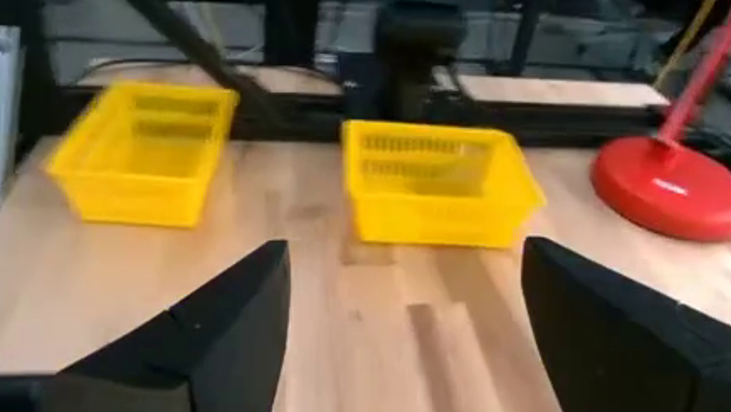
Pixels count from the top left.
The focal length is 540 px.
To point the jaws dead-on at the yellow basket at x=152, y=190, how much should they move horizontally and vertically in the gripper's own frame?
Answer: left 0.172 metres and down 0.107 metres
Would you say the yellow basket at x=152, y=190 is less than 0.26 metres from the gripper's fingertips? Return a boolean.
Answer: false
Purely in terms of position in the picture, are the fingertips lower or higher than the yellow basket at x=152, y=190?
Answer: lower
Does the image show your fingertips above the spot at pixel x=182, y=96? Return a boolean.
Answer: false
